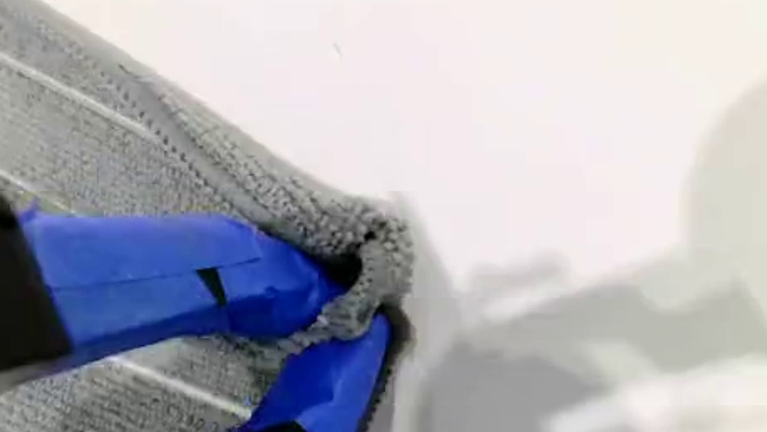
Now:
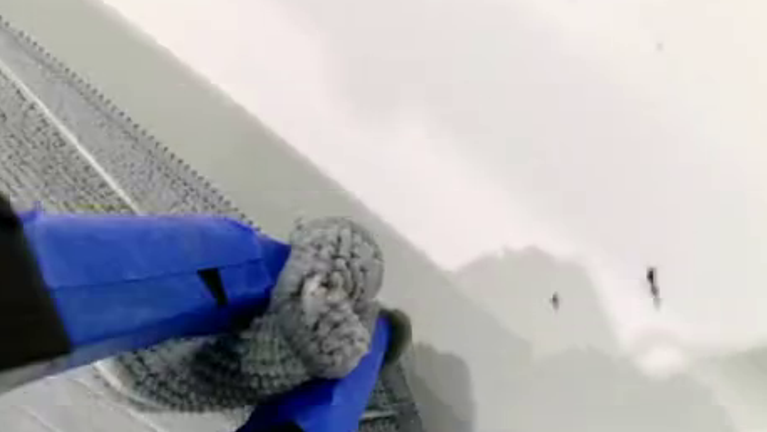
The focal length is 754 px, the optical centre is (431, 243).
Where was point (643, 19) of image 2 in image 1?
out of view
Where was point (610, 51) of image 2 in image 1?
out of view
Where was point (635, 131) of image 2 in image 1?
out of view
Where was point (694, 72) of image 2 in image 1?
out of view
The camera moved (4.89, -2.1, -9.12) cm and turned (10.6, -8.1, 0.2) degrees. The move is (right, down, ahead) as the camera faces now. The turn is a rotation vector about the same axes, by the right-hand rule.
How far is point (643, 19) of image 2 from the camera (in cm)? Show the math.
In image 1: out of view, so can't triangulate
Estimated depth: about 14.6 cm
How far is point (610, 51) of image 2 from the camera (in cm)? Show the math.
In image 1: out of view, so can't triangulate
Estimated depth: about 15.2 cm
